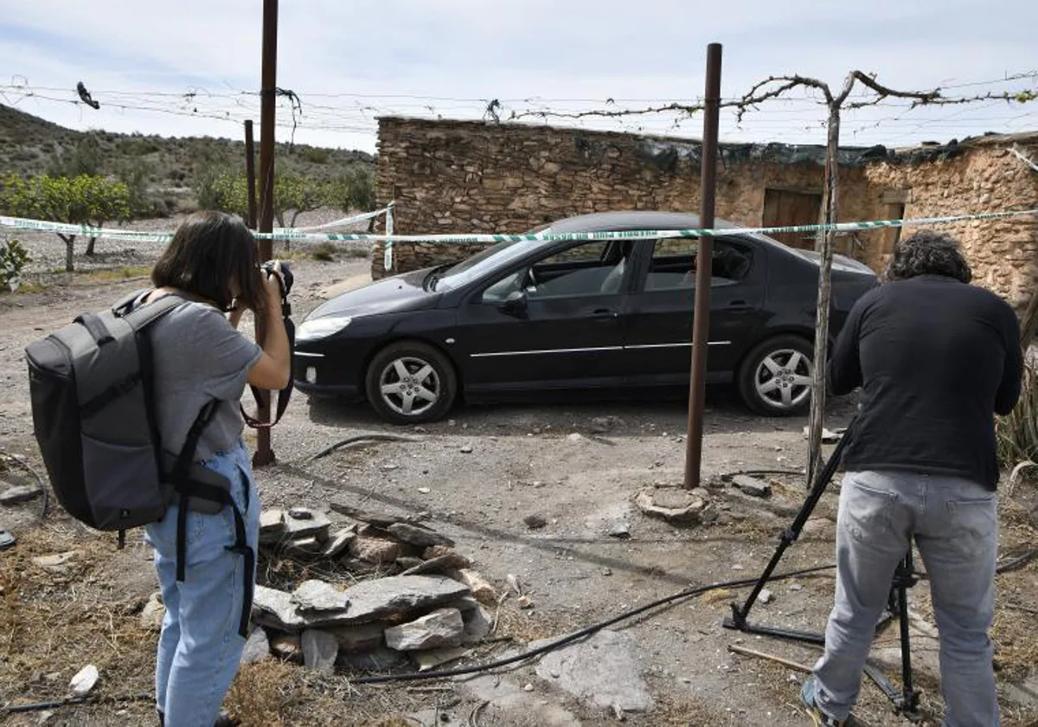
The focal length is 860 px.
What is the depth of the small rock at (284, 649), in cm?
335.2
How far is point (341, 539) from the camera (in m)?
4.031
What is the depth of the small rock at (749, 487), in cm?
498.8
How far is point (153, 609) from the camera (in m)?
3.562
